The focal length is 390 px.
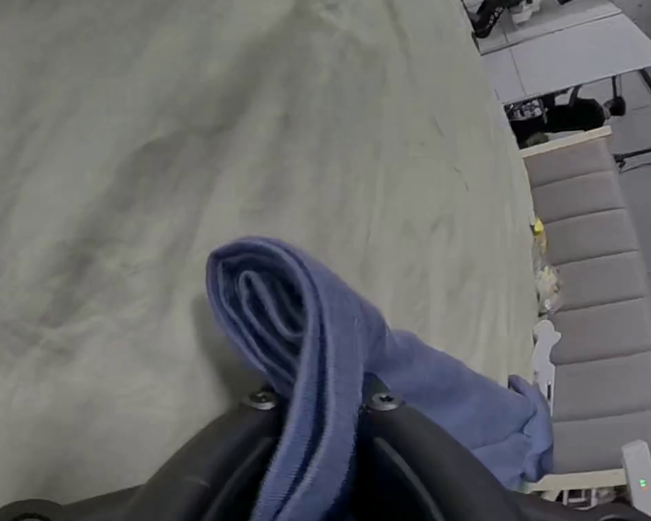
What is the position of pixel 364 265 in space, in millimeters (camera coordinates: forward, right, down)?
(195, 19, 3)

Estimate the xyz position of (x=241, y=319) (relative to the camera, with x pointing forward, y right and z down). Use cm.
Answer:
(10.9, -2.4, 1.7)

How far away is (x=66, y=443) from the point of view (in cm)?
7.2

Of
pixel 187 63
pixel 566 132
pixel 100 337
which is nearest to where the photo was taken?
pixel 100 337

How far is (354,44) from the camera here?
0.744ft

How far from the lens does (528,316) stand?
2.544 ft

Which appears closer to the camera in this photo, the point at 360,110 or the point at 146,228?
the point at 146,228

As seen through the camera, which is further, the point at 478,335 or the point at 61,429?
the point at 478,335

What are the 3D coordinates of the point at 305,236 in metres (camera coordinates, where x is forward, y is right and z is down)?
(0.157, -0.008, -0.010)

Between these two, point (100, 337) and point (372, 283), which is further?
point (372, 283)

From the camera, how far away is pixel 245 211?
131 millimetres

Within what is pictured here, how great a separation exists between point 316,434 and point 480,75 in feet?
3.163

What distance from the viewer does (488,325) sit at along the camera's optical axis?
41.5cm

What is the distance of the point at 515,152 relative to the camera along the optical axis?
1.139 m

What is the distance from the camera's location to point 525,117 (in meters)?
3.953

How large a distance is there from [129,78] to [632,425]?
122.0 cm

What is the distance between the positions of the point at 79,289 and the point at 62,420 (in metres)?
0.032

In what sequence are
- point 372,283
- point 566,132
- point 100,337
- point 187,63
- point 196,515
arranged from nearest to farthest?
1. point 196,515
2. point 100,337
3. point 187,63
4. point 372,283
5. point 566,132

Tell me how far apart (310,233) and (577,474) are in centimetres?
108.2

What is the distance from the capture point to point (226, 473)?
72 millimetres

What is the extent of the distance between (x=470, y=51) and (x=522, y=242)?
465 mm

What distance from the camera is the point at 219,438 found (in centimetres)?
7.9

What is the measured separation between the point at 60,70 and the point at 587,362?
1229 millimetres
